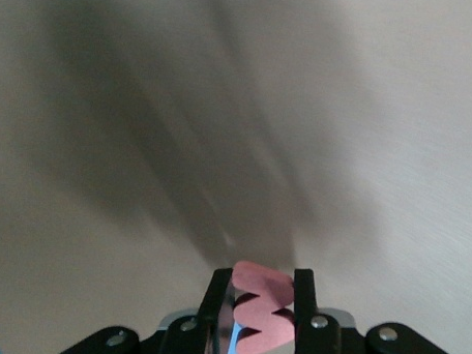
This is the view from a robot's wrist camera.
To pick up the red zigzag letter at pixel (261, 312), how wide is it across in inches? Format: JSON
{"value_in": 0.7}
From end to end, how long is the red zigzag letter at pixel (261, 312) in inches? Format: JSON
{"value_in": 1.2}
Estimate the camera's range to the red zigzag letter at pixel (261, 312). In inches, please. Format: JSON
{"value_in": 5.8}
